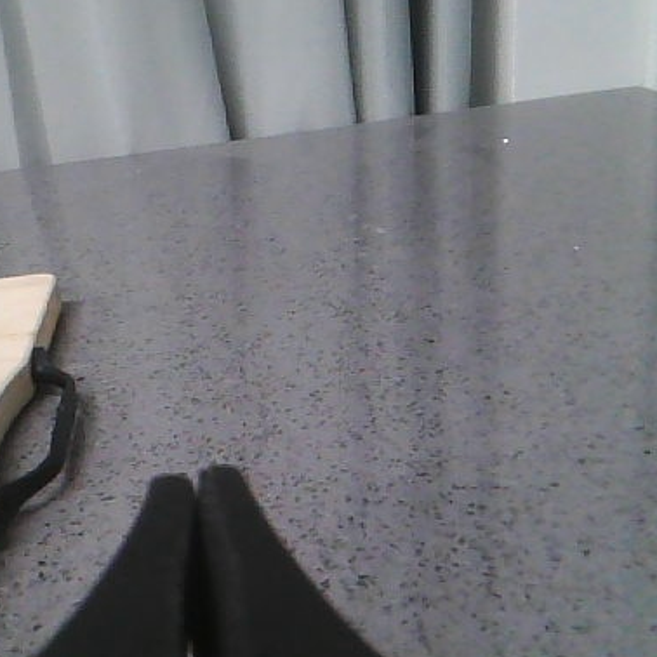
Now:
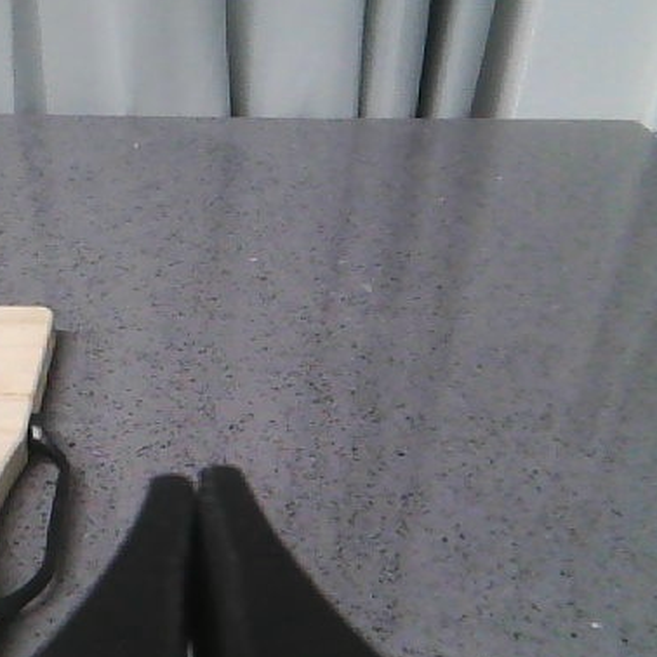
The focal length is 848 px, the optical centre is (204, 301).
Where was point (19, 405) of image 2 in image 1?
[21, 341]
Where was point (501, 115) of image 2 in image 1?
[500, 101]
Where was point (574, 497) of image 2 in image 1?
[629, 346]
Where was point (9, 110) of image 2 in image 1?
[15, 166]
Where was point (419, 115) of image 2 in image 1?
[418, 113]
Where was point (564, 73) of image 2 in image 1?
[554, 49]
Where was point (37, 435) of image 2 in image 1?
[43, 369]
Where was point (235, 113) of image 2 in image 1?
[235, 138]
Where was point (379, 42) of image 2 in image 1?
[365, 47]
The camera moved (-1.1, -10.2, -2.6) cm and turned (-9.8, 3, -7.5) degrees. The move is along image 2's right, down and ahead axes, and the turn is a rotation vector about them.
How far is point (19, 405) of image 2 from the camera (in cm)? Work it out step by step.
Match in image 1: (21, 341)
Lens distortion: small
Without the rotation = (21, 341) rotated by (9.8, -3, 7.5) degrees = (-22, 167)
Parallax in y = 167 - 405 = -238 px
Pixels from centre = 167 - 301 = -134 px
Depth = (focal length × move down - pixels from centre × move ahead) / parallax = (848 × (-10.2) - (-134) × (-2.6)) / (-238) = (-8649.6 - 348.4) / (-238) = -8998 / (-238) = 37.8 cm
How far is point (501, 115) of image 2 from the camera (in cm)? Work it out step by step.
Match in image 1: (500, 101)
Lens distortion: small
Without the rotation = (500, 101) rotated by (9.8, -3, 7.5) degrees = (499, -14)
Parallax in y = -14 - 115 = -129 px
Pixels from centre = -14 - 301 = -315 px
Depth = (focal length × move down - pixels from centre × move ahead) / parallax = (848 × (-10.2) - (-315) × (-2.6)) / (-129) = (-8649.6 - 819) / (-129) = -9468.6 / (-129) = 73.4 cm
